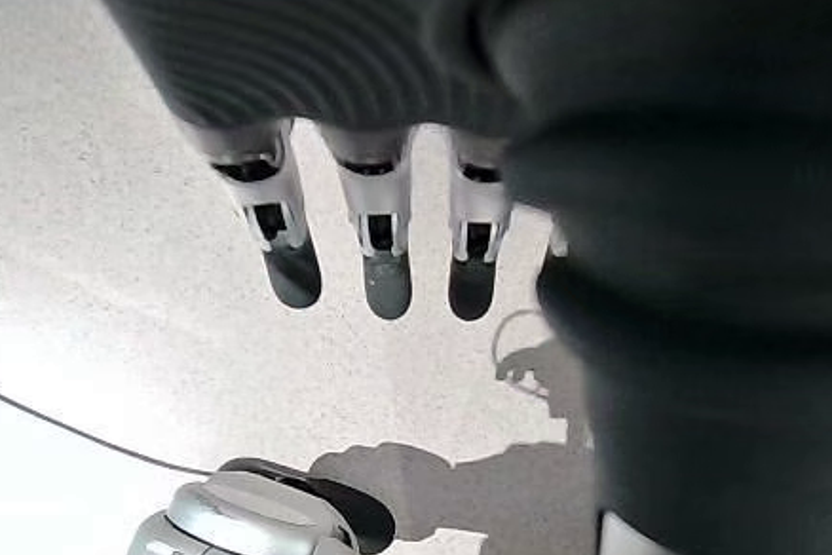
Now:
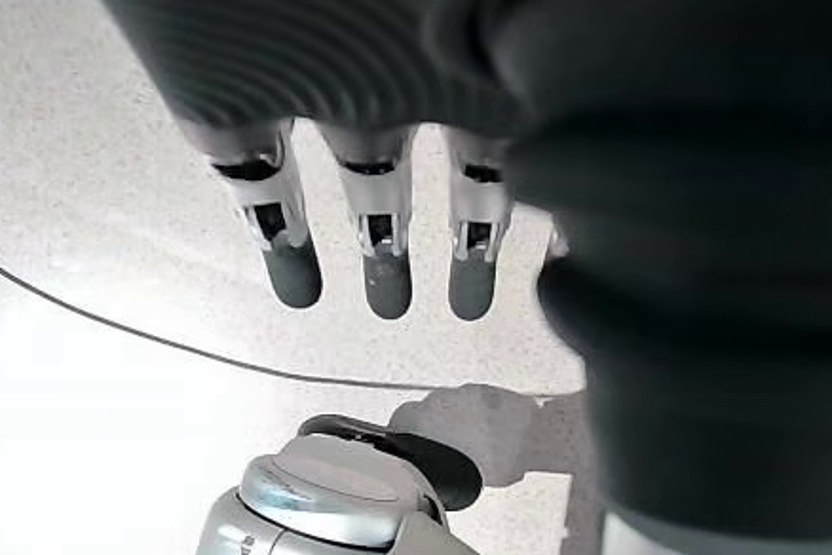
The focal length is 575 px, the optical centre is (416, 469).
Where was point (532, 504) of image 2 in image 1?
[444, 552]
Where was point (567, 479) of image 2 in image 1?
[477, 536]
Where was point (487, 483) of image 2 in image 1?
[399, 531]
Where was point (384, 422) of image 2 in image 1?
[305, 468]
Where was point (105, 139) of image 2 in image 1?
[46, 189]
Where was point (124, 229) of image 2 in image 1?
[56, 272]
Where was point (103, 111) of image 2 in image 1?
[47, 164]
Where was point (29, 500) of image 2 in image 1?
out of view
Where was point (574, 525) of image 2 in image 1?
out of view
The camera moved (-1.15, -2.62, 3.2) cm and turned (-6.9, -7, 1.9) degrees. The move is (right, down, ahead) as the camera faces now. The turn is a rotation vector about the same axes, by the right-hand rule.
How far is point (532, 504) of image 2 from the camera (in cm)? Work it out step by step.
Match in image 1: (444, 552)
Lens distortion: small
Corrected for the turn = (444, 552) rotated by (6.9, 7, -1.9) degrees = (516, 481)
Shift in y = 481 - 504 = -23 px
Pixels from centre = 481 - 469 = 12 px
Depth = (focal length * move down - pixels from centre * move ahead) / shift = (575 * (-2.62) - 12 * 3.2) / (-23) = (-1506.5 - 38.4) / (-23) = -1544.9 / (-23) = 67.2 cm
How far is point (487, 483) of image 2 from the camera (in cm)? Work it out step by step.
Match in image 1: (399, 531)
Lens distortion: small
Corrected for the turn = (399, 531) rotated by (6.9, 7, -1.9) degrees = (470, 461)
Shift in y = 461 - 483 = -22 px
Pixels from centre = 461 - 469 = -8 px
Depth = (focal length * move down - pixels from centre * move ahead) / shift = (575 * (-2.62) - (-8) * 3.2) / (-22) = (-1506.5 - (-25.6)) / (-22) = -1480.9 / (-22) = 67.3 cm
